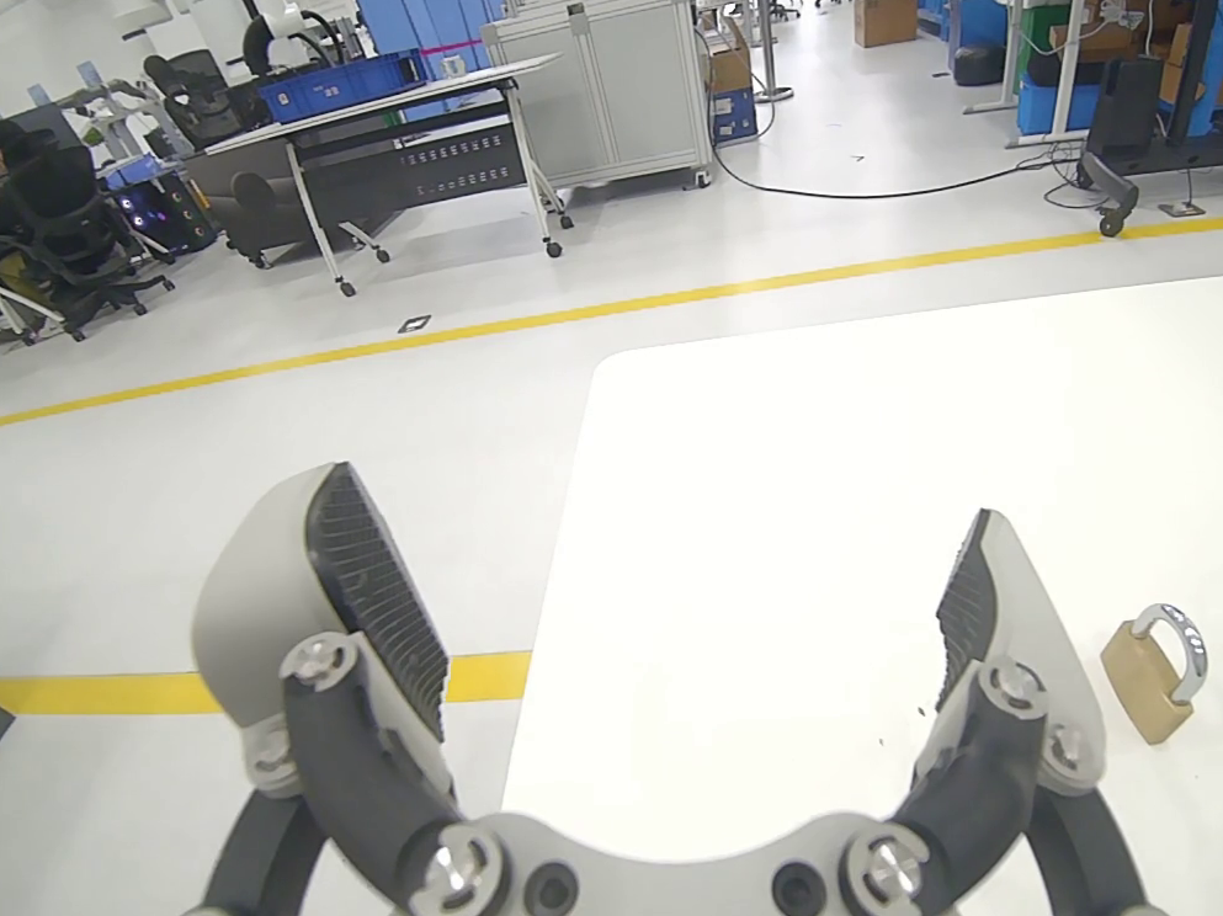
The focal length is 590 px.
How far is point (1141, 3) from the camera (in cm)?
225.6
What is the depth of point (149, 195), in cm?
423.5
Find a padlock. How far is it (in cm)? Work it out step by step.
Location: (1149, 674)
Edge pixels: (1130, 620), (1189, 715)
Size in the image = √((1189 - 1130)² + (715 - 620)²) = 112 px
Actual size ≈ 4.3 cm
Depth = focal length · actual size / size in the image = 590 · 4.3 / 112 = 22.7 cm
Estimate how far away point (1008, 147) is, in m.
2.735
